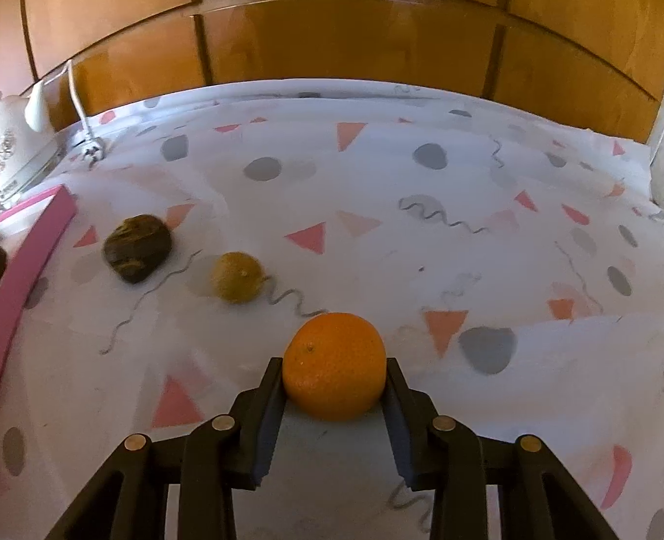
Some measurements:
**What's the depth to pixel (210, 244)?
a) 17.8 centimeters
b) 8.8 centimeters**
a) 17.8 centimeters

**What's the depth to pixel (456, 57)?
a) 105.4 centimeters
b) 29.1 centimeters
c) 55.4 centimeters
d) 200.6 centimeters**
b) 29.1 centimeters

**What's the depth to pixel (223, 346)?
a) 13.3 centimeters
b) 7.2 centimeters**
a) 13.3 centimeters

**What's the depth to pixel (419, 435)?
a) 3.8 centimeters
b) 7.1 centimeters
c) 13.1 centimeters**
b) 7.1 centimeters

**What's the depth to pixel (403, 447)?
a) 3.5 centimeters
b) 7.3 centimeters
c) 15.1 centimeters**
b) 7.3 centimeters

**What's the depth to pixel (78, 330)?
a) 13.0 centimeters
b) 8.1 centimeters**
a) 13.0 centimeters

